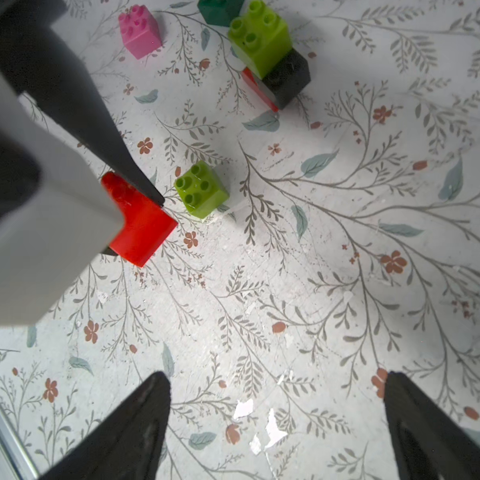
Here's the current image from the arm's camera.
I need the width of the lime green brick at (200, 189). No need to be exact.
Probably around 3 cm.

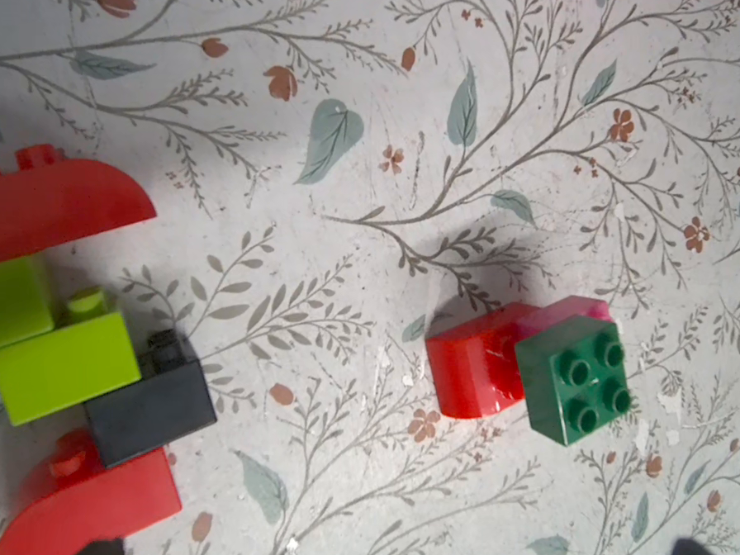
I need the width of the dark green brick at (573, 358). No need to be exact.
Probably around 4 cm.

